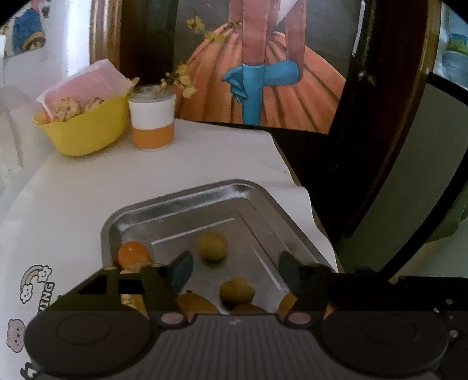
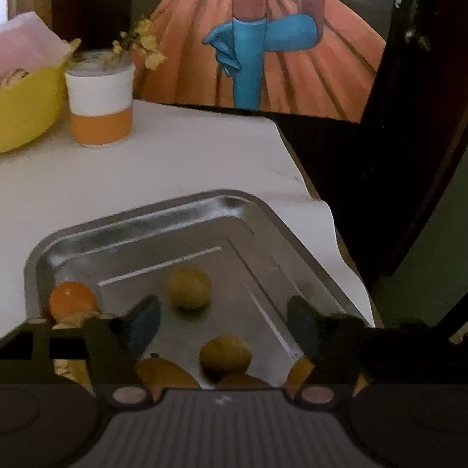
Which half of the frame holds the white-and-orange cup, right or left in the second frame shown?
left
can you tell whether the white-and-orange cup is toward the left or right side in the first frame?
left
